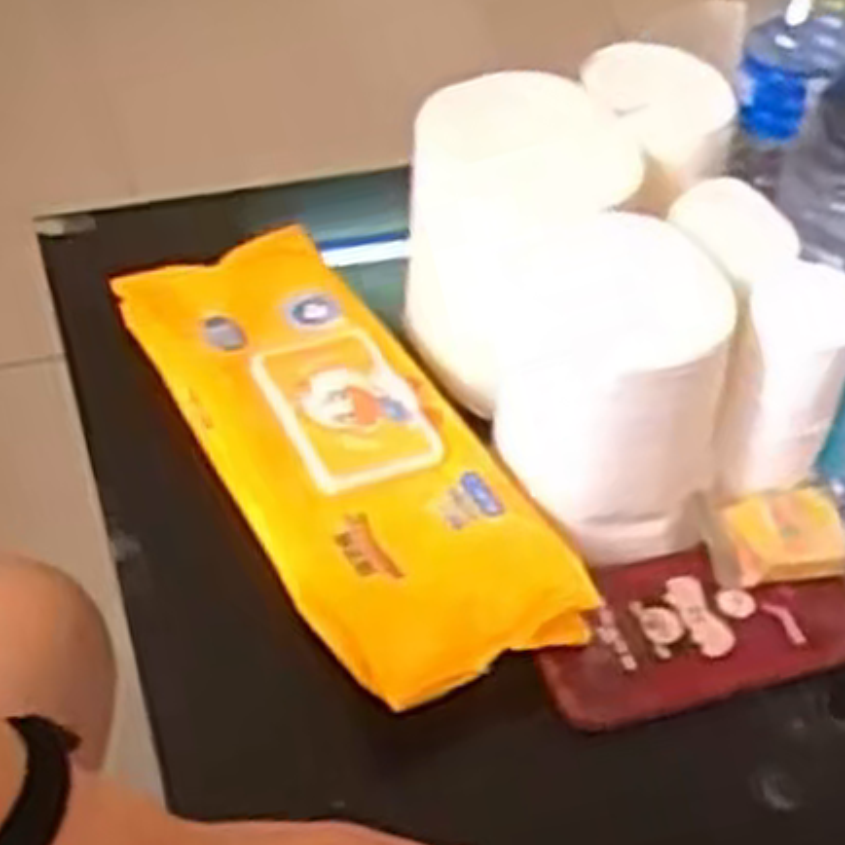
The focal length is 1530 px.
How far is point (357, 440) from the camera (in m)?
0.714
